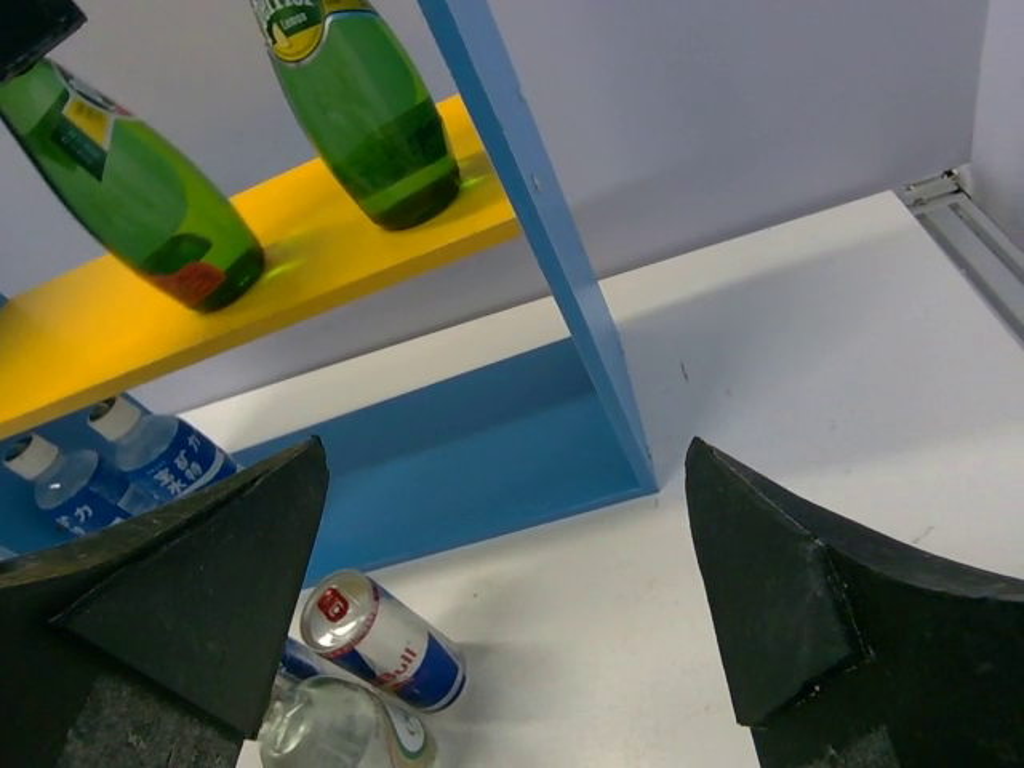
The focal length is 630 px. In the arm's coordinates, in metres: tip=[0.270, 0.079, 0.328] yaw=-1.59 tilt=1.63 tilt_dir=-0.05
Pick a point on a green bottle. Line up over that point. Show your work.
Green bottle: pixel (133, 191)
Spot straight below the gripper: (734, 766)
Error right in the image ~ -0.199 m
Error up in the image ~ 0.200 m
Image right, in the arm's axes = (cos(yaw), sin(yaw)) = (cos(-1.59), sin(-1.59)) = (-0.019, -1.000)
Image up, in the arm's axes = (-sin(yaw), cos(yaw)) = (1.000, -0.019)
Move = error right * image right + error up * image up = -0.199 * (-0.019, -1.000) + 0.200 * (1.000, -0.019) = (0.204, 0.195) m
Target = tip + move = (0.270, 0.079) + (0.204, 0.195) = (0.474, 0.274) m
Distance to move = sqrt(0.204**2 + 0.195**2) = 0.282 m
Lined up already (within 0.02 m)? 0.282 >= 0.02, so no
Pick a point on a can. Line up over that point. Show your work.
Can: pixel (354, 623)
Spot straight below the gripper: (734, 766)
Error right in the image ~ -0.185 m
Error up in the image ~ 0.061 m
Image right, in the arm's axes = (cos(yaw), sin(yaw)) = (cos(-1.59), sin(-1.59)) = (-0.019, -1.000)
Image up, in the arm's axes = (-sin(yaw), cos(yaw)) = (1.000, -0.019)
Move = error right * image right + error up * image up = -0.185 * (-0.019, -1.000) + 0.061 * (1.000, -0.019) = (0.065, 0.184) m
Target = tip + move = (0.270, 0.079) + (0.065, 0.184) = (0.335, 0.263) m
Distance to move = sqrt(0.065**2 + 0.184**2) = 0.195 m
Lined up already (within 0.02 m)? 0.195 >= 0.02, so no
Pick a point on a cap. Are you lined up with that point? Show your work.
Cap: pixel (112, 416)
Spot straight below the gripper: (734, 766)
Error right in the image ~ -0.379 m
Error up in the image ~ 0.215 m
Image right, in the arm's axes = (cos(yaw), sin(yaw)) = (cos(-1.59), sin(-1.59)) = (-0.019, -1.000)
Image up, in the arm's axes = (-sin(yaw), cos(yaw)) = (1.000, -0.019)
Move = error right * image right + error up * image up = -0.379 * (-0.019, -1.000) + 0.215 * (1.000, -0.019) = (0.222, 0.375) m
Target = tip + move = (0.270, 0.079) + (0.222, 0.375) = (0.492, 0.454) m
Distance to move = sqrt(0.222**2 + 0.375**2) = 0.436 m
Lined up (within 0.02 m)? 0.436 >= 0.02, so no
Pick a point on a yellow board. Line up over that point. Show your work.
Yellow board: pixel (90, 335)
Spot straight below the gripper: (734, 766)
Error right in the image ~ -0.347 m
Error up in the image ~ 0.234 m
Image right, in the arm's axes = (cos(yaw), sin(yaw)) = (cos(-1.59), sin(-1.59)) = (-0.019, -1.000)
Image up, in the arm's axes = (-sin(yaw), cos(yaw)) = (1.000, -0.019)
Move = error right * image right + error up * image up = -0.347 * (-0.019, -1.000) + 0.234 * (1.000, -0.019) = (0.241, 0.343) m
Target = tip + move = (0.270, 0.079) + (0.241, 0.343) = (0.511, 0.422) m
Distance to move = sqrt(0.241**2 + 0.343**2) = 0.419 m
Lined up already (within 0.02 m)? 0.419 >= 0.02, so no
